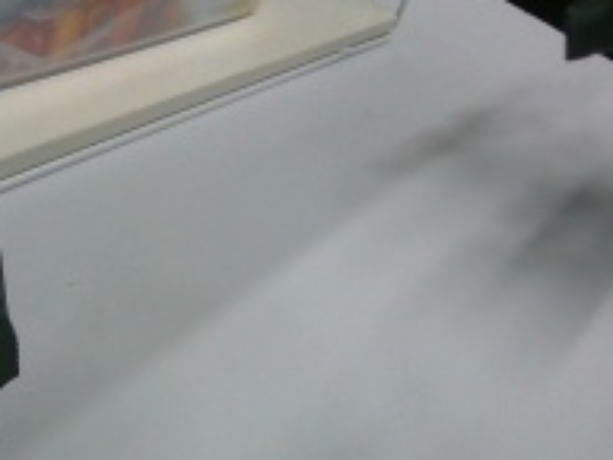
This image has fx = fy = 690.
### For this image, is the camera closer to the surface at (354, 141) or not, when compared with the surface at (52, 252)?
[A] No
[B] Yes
[A] No

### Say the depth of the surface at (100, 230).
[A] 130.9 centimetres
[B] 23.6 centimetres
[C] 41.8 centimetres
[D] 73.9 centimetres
[B] 23.6 centimetres

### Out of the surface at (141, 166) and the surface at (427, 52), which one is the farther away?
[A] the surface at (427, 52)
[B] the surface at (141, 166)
[A] the surface at (427, 52)

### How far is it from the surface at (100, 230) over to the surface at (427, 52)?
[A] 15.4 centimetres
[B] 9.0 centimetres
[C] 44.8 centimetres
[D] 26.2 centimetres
[D] 26.2 centimetres

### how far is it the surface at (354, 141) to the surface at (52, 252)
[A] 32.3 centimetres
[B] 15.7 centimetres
[B] 15.7 centimetres

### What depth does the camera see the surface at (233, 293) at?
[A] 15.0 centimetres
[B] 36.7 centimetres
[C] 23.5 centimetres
[C] 23.5 centimetres

